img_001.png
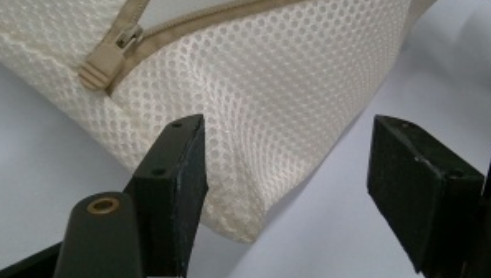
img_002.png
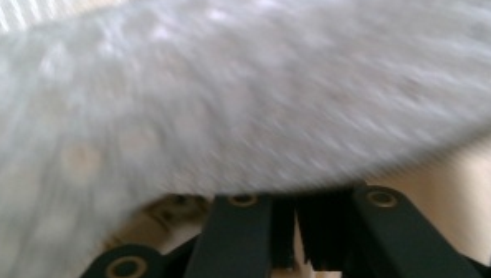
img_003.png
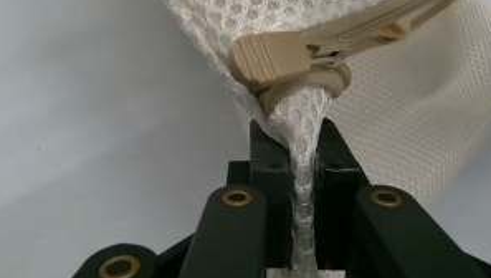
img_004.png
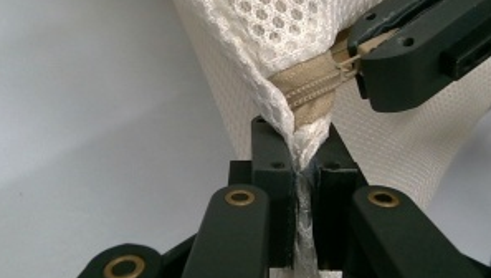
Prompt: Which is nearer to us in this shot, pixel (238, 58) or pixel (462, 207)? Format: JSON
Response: {"value": "pixel (238, 58)"}

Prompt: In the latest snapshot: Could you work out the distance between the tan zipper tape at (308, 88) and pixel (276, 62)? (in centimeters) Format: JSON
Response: {"value_cm": 1.1}

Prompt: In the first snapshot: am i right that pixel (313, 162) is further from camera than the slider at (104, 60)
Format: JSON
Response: {"value": true}

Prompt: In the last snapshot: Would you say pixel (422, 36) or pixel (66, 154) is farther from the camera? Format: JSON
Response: {"value": "pixel (66, 154)"}

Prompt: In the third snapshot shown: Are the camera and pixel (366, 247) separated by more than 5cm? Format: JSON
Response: {"value": true}

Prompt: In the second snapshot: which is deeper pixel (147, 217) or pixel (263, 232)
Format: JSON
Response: {"value": "pixel (147, 217)"}

